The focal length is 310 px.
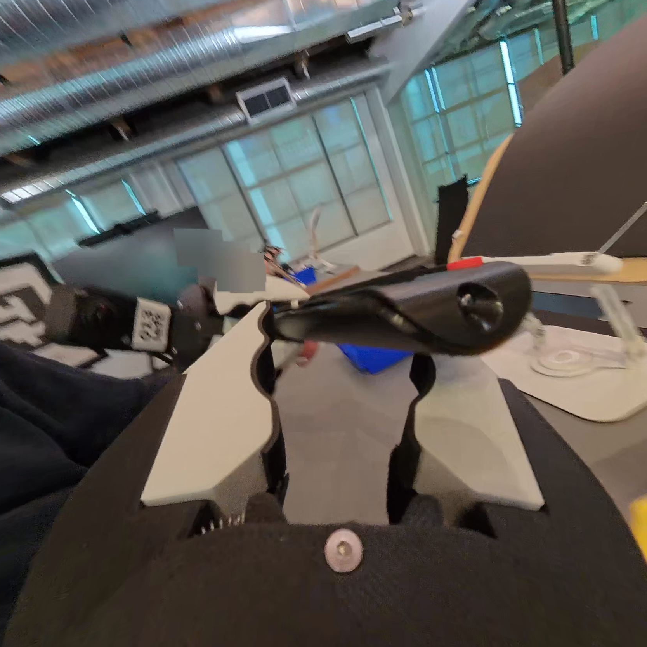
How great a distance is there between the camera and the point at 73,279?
365.1 centimetres

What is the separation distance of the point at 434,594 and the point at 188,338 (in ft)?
0.834

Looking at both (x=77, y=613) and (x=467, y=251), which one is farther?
(x=467, y=251)

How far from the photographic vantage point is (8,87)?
274.3cm

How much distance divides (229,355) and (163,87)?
12.954ft

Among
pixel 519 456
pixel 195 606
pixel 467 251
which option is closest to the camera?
pixel 195 606

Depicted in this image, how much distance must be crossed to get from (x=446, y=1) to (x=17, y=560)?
4786 millimetres

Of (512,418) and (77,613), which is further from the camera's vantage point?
(512,418)

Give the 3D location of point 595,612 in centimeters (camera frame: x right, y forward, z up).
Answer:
(4.1, 4.2, -4.3)

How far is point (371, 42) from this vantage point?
4594 millimetres

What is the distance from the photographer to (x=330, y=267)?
8.778 feet

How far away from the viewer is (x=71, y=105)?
2884 millimetres

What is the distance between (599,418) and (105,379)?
597 millimetres

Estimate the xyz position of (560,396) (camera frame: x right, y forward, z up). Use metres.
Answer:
(0.296, 0.367, -0.093)

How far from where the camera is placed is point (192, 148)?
453.8cm

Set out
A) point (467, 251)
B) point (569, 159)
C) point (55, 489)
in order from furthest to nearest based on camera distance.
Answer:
point (467, 251), point (569, 159), point (55, 489)

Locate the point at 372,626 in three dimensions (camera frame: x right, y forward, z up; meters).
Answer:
(0.007, 0.040, -0.041)

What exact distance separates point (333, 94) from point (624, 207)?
538.4 centimetres

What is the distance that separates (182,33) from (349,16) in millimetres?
1558

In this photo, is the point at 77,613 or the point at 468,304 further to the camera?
the point at 468,304

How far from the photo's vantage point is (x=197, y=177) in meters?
5.073

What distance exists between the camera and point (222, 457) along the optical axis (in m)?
0.068

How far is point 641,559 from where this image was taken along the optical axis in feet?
0.156
